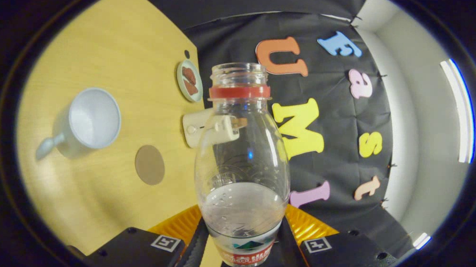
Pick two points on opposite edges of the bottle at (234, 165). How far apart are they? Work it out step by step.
Real size ≈ 5.8 cm
Opposite edges: (195, 165), (288, 165)
Size in pixels = 288 − 195 = 93 px
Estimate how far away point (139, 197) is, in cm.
26.9
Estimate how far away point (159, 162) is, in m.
0.374
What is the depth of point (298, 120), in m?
0.851
